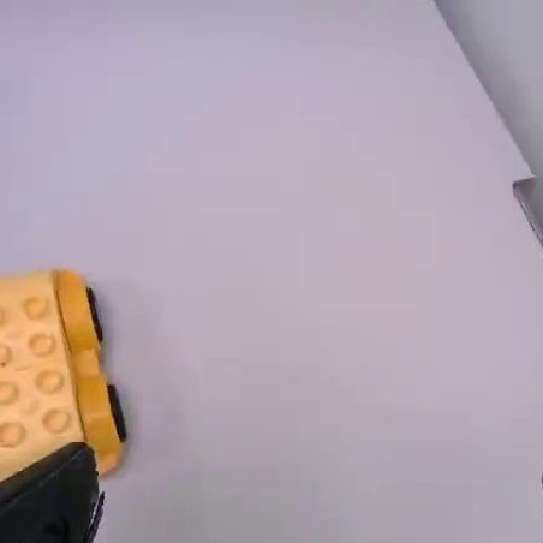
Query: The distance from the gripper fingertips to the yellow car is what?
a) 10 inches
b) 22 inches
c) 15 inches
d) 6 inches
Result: d)
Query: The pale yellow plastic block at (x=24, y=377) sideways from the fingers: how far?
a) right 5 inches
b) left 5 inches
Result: b)
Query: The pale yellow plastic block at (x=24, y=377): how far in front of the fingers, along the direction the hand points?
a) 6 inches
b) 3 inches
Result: b)
